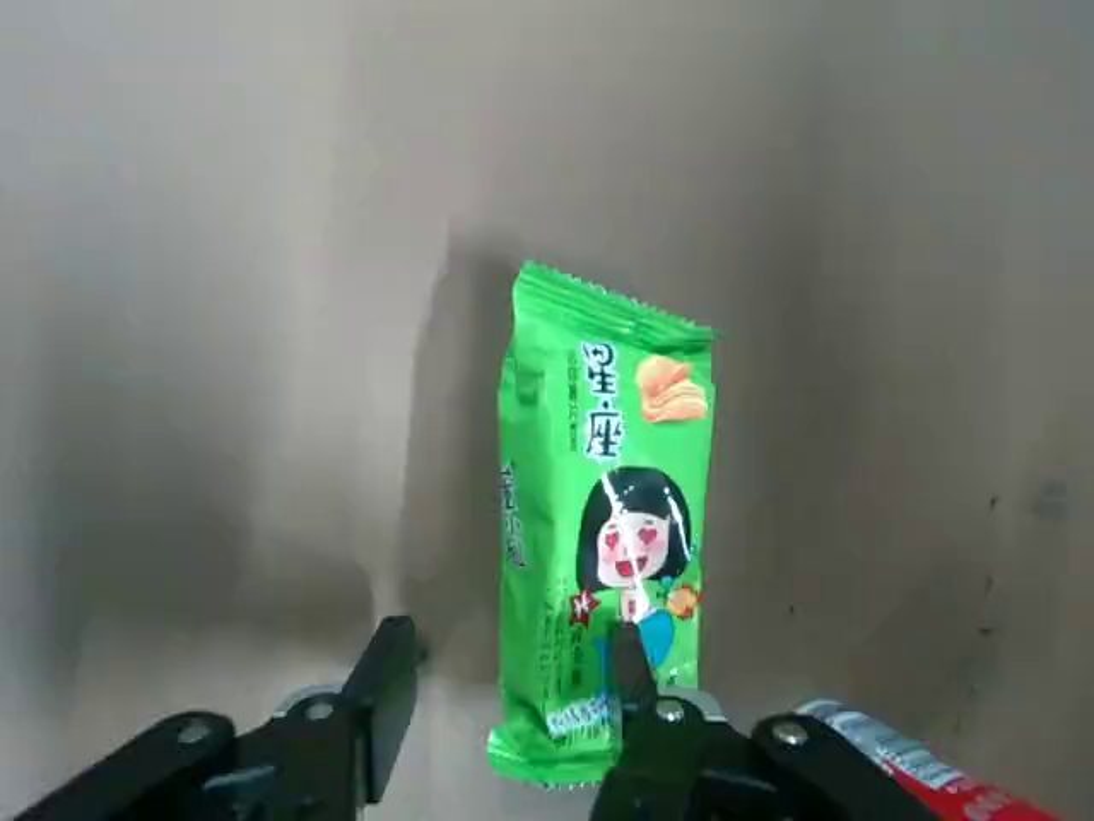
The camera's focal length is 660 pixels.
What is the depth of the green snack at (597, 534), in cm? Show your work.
Actual span ≈ 10.7 cm
Edge pixels: (583, 781), (612, 294)
Span in the image = √((612 - 583)² + (781 - 294)²) = 488 px
Distance = focal length · actual span / span in the image = 660 · 10.7 / 488 = 14.5 cm
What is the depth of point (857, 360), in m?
0.24
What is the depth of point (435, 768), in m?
0.17
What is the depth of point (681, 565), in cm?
15.1
